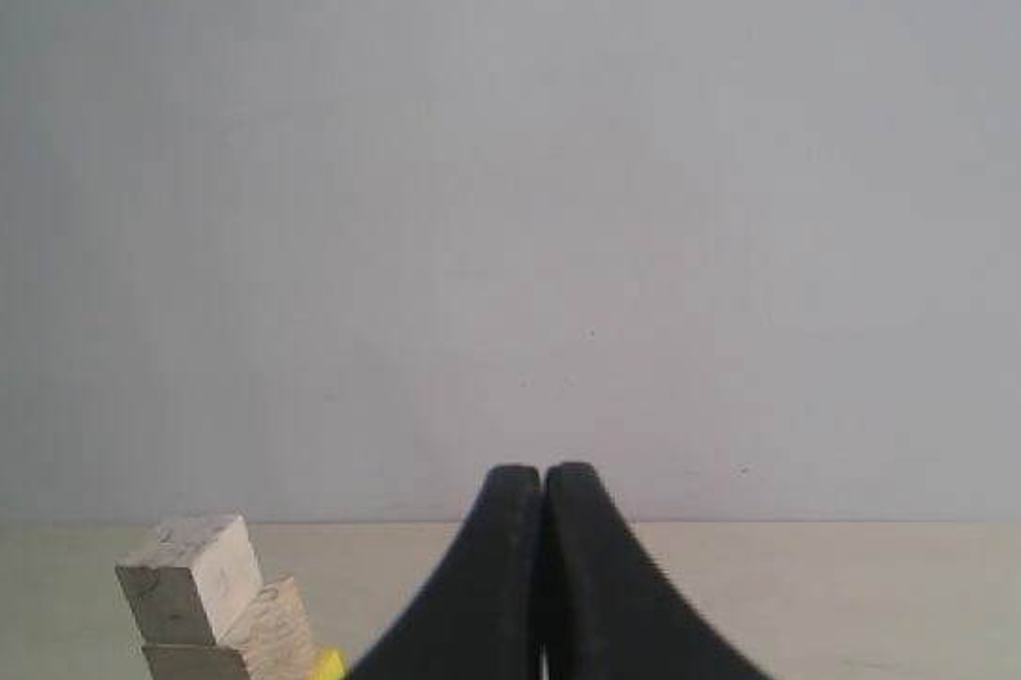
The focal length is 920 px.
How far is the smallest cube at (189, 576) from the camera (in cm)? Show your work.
Physical span ≈ 5.8 cm
Edges: (171, 519), (212, 644)
Span in pixels = sqrt((212 - 171)^2 + (644 - 519)^2) = 132 px
Depth = focal length * physical span / span in pixels = 920 * 5.8 / 132 = 40.4 cm
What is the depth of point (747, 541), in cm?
66.9
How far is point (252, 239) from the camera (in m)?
0.730
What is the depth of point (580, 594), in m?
0.085
